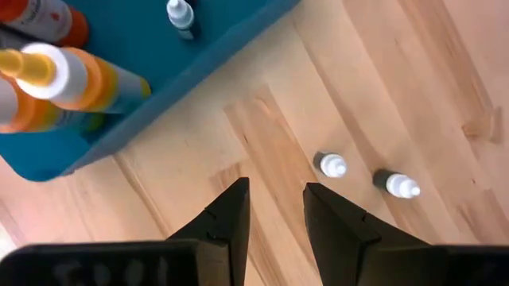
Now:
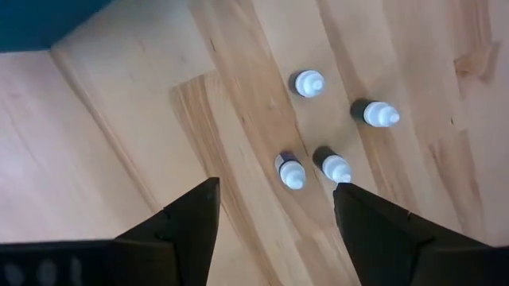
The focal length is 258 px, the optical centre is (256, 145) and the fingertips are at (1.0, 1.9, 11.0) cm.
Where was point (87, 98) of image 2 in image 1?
[141, 189]
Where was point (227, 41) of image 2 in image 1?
[257, 134]
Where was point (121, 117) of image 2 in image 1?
[169, 204]
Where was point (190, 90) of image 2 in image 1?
[228, 176]
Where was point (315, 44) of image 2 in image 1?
[332, 126]
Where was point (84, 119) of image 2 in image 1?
[137, 206]
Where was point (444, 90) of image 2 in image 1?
[458, 154]
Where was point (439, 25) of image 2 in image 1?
[440, 99]
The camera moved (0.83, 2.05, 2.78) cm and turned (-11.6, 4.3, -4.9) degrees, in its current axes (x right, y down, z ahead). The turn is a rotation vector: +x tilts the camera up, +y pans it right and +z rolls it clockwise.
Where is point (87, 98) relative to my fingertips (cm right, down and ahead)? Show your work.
Same point in image 1: (141, 189)
Lens distortion: small
With the camera's turn undone = (141, 189) rotated by (11.6, -4.3, 4.9) degrees = (117, 126)
Disparity in x = 117 - 87 = 30 px
Pixels from centre = 117 - 256 = -139 px
Depth = (focal length * move right - pixels from centre * move ahead) / disparity = (258 * 0.83 - (-139) * 2.78) / 30 = (214.14 - (-386.42)) / 30 = 600.56 / 30 = 20.0 cm
Right of the camera = (x - centre x) * depth / focal length = (87 - 256) * 20.0 / 258 = -13.1 cm
Down from the camera = (y - centre y) * depth / focal length = (98 - 145) * 20.0 / 258 = -3.6 cm
From the fingertips = (right, down, depth) - fingertips = (-13.1, -3.6, 20.0) - (1.0, 1.9, 11.0) = (-14.1, -5.5, 9.0) cm
If I closed now, would that point be between the fingertips? no
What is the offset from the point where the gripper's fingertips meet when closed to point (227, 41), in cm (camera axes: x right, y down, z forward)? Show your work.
Same point in image 1: (257, 134)
Lens distortion: small
With the camera's turn undone = (257, 134) rotated by (11.6, -4.3, 4.9) degrees = (241, 80)
Disparity in y = 80 - 41 = 39 px
Pixels from centre = 80 - 145 = -65 px
Depth = (focal length * move down - pixels from centre * move ahead) / disparity = (258 * 2.05 - (-65) * 2.78) / 39 = (528.9 - (-180.7)) / 39 = 709.6 / 39 = 18.2 cm
Right of the camera = (x - centre x) * depth / focal length = (227 - 256) * 18.2 / 258 = -2.0 cm
Down from the camera = (y - centre y) * depth / focal length = (41 - 145) * 18.2 / 258 = -7.3 cm
From the fingertips = (right, down, depth) - fingertips = (-2.0, -7.3, 18.2) - (1.0, 1.9, 11.0) = (-3.0, -9.2, 7.2) cm
If I closed now, would that point be between the fingertips? no
